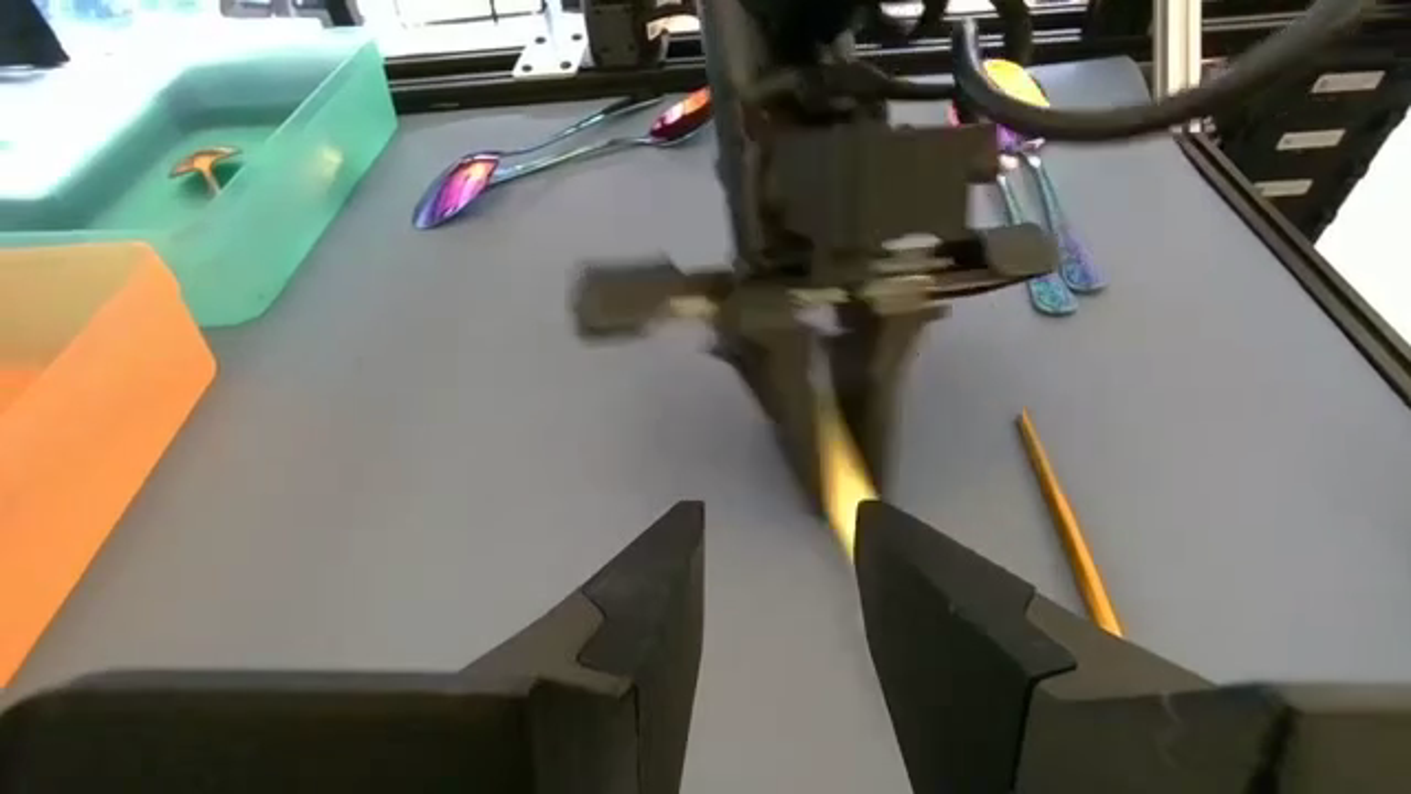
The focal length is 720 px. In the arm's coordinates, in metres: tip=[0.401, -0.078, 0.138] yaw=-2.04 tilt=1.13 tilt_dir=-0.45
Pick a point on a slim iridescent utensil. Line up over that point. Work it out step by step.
Slim iridescent utensil: at (464, 179)
Going straight down, the gripper lands: below the image
Error right in the image ≈ -0.171 m
Error up in the image ≈ 0.349 m
Image right, in the arm's axes = (cos(yaw), sin(yaw)) = (cos(-2.04), sin(-2.04)) = (-0.452, -0.892)
Image up, in the arm's axes = (-sin(yaw), cos(yaw)) = (0.892, -0.452)
Move = error right · image right + error up · image up = -0.171 · (-0.452, -0.892) + 0.349 · (0.892, -0.452) = (0.389, -0.005) m
New position = tip + move = (0.401, -0.078) + (0.389, -0.005) = (0.790, -0.083) m
Length of the move = √(0.389² + (-0.005)²) = 0.389 m
Lined up already (within 0.02 m)? 0.389 ≥ 0.02, so no
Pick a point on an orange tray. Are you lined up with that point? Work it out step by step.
Orange tray: at (104, 353)
Going straight down, the gripper lands: below the image
Error right in the image ≈ -0.265 m
Error up in the image ≈ 0.156 m
Image right, in the arm's axes = (cos(yaw), sin(yaw)) = (cos(-2.04), sin(-2.04)) = (-0.452, -0.892)
Image up, in the arm's axes = (-sin(yaw), cos(yaw)) = (0.892, -0.452)
Move = error right · image right + error up · image up = -0.265 · (-0.452, -0.892) + 0.156 · (0.892, -0.452) = (0.259, 0.166) m
New position = tip + move = (0.401, -0.078) + (0.259, 0.166) = (0.660, 0.088) m
Length of the move = √(0.259² + 0.166²) = 0.308 m
Lined up (within 0.02 m)? 0.308 ≥ 0.02, so no
